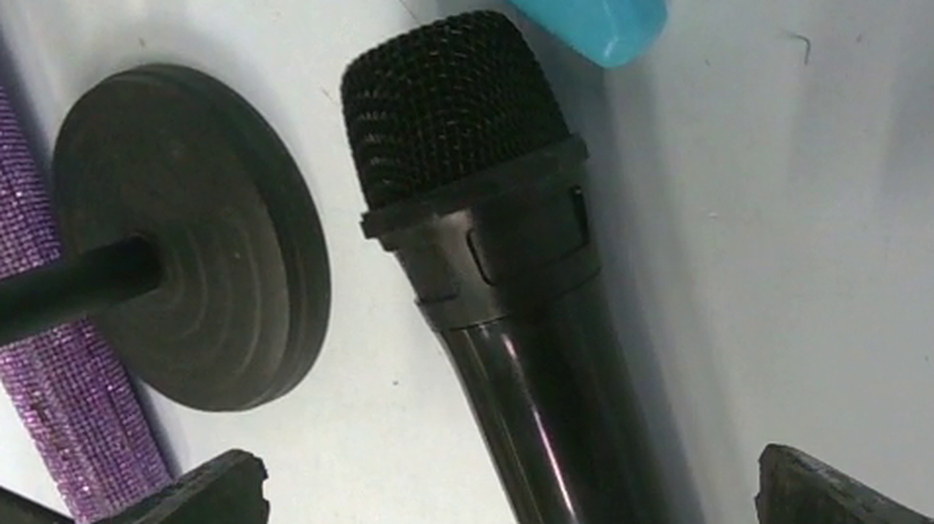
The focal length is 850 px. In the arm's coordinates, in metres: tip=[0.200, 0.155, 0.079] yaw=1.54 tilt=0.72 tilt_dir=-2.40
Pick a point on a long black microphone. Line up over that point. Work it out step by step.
Long black microphone: pixel (467, 150)
Where the gripper would land: (611, 385)
Offset right in the picture ~ -0.026 m
Offset up in the picture ~ 0.049 m
Picture right, in the arm's axes = (cos(yaw), sin(yaw)) = (cos(1.54), sin(1.54)) = (0.031, 1.000)
Picture up, in the arm's axes = (-sin(yaw), cos(yaw)) = (-1.000, 0.031)
Move = offset right * picture right + offset up * picture up = -0.026 * (0.031, 1.000) + 0.049 * (-1.000, 0.031) = (-0.050, -0.024) m
Goal = tip + move = (0.200, 0.155) + (-0.050, -0.024) = (0.150, 0.131) m
Length of the move = sqrt((-0.050)**2 + (-0.024)**2) = 0.055 m
Lined up to begin with (within 0.02 m)? 0.055 >= 0.02, so no
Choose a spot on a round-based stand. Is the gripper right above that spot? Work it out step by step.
Round-based stand: pixel (173, 169)
Where the gripper would land: (611, 385)
Offset right in the picture ~ -0.140 m
Offset up in the picture ~ 0.033 m
Picture right, in the arm's axes = (cos(yaw), sin(yaw)) = (cos(1.54), sin(1.54)) = (0.031, 1.000)
Picture up, in the arm's axes = (-sin(yaw), cos(yaw)) = (-1.000, 0.031)
Move = offset right * picture right + offset up * picture up = -0.140 * (0.031, 1.000) + 0.033 * (-1.000, 0.031) = (-0.037, -0.139) m
Goal = tip + move = (0.200, 0.155) + (-0.037, -0.139) = (0.163, 0.016) m
Length of the move = sqrt((-0.037)**2 + (-0.139)**2) = 0.144 m
Lined up (within 0.02 m)? 0.144 >= 0.02, so no
